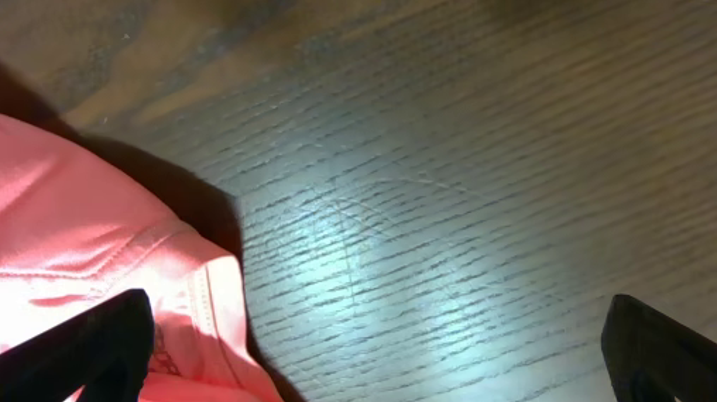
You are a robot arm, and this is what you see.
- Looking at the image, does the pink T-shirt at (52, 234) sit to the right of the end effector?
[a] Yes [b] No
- b
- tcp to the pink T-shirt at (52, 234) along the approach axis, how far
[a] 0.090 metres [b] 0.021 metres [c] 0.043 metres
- c
